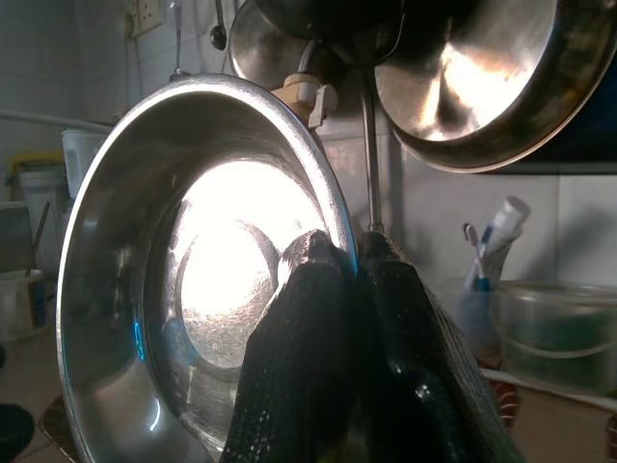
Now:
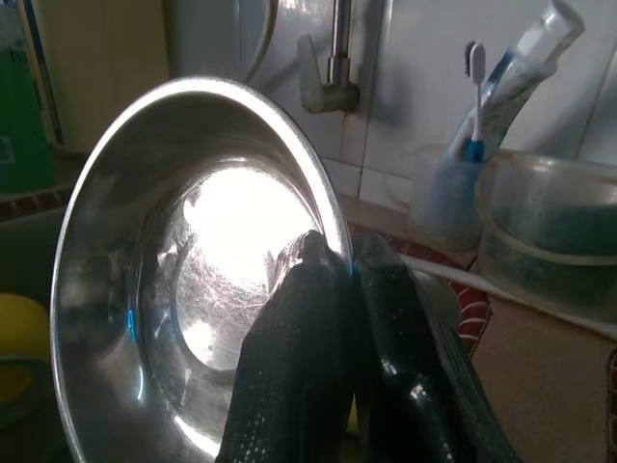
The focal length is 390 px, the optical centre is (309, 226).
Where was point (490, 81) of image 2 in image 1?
[482, 242]
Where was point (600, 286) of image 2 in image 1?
[586, 371]
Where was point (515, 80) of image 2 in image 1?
[497, 242]
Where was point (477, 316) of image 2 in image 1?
[511, 402]
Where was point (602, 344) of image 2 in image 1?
[601, 414]
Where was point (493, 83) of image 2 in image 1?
[484, 243]
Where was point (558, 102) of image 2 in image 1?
[533, 244]
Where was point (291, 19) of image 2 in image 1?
hidden
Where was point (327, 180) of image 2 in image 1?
moved
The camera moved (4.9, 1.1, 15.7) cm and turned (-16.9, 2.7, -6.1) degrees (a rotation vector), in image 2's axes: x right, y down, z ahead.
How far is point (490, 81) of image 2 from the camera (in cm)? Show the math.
In image 1: (482, 242)
Lens distortion: small
Without the rotation = (482, 242) rotated by (16.9, -2.7, 6.1) degrees = (468, 144)
Disparity in y = 144 - 81 = 63 px
Pixels from centre = 144 - 226 = -82 px
Depth = (focal length · move down - pixels from centre · move ahead) / disparity = (390 · 1.1 - (-82) · 15.7) / 63 = (429 - (-1287.4)) / 63 = 1716.4 / 63 = 27.2 cm
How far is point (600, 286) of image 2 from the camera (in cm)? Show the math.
In image 1: (586, 371)
Lens distortion: small
Without the rotation = (586, 371) rotated by (16.9, -2.7, 6.1) degrees = (532, 272)
Disparity in x = 532 - 600 = -68 px
Pixels from centre = 532 - 309 = 223 px
Depth = (focal length · move right - pixels from centre · move ahead) / disparity = (390 · 4.9 - 223 · 15.7) / (-68) = (1911 - 3501.1) / (-68) = -1590.1 / (-68) = 23.4 cm
